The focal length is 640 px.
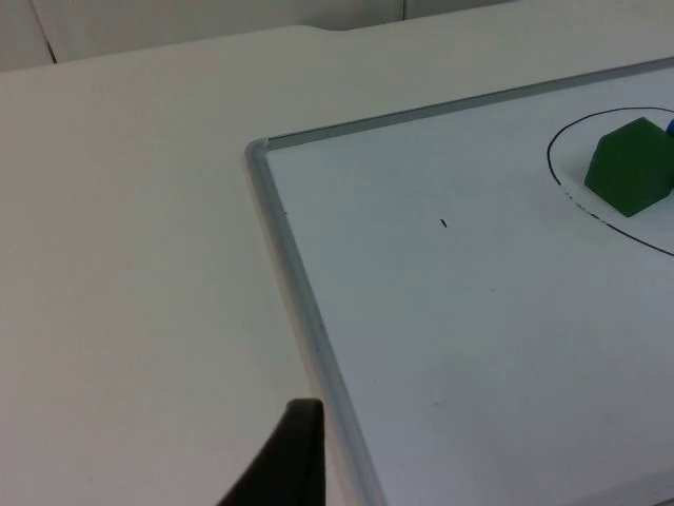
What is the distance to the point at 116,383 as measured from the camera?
436 millimetres

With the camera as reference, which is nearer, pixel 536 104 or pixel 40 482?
pixel 40 482

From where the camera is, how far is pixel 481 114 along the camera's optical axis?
24.65 inches

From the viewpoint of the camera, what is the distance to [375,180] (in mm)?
565

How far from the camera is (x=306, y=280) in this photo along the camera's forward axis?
492mm

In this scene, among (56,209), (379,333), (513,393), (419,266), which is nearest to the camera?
(513,393)

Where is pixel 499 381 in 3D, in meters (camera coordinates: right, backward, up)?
(0.106, -0.434, -0.078)

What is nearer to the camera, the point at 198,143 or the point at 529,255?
the point at 529,255

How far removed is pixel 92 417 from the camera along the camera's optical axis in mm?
419

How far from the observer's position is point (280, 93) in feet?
2.153

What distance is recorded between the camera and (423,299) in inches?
18.85

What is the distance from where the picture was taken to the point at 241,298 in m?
0.482

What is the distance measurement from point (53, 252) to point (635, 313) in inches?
17.47

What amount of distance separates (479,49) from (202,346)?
18.12 inches

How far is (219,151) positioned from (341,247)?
16.5cm

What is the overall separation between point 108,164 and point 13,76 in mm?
193

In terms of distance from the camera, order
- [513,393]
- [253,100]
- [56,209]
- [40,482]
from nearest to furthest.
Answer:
[40,482], [513,393], [56,209], [253,100]

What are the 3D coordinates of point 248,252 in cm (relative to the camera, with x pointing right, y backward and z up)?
(-7.4, -51.4, 1.0)

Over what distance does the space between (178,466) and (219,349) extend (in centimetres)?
8.6

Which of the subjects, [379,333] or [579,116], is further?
[579,116]

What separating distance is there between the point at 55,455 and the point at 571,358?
34.1cm

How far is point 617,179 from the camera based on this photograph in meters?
0.521

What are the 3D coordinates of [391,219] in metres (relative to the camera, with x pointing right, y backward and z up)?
(0.041, -0.534, 0.037)
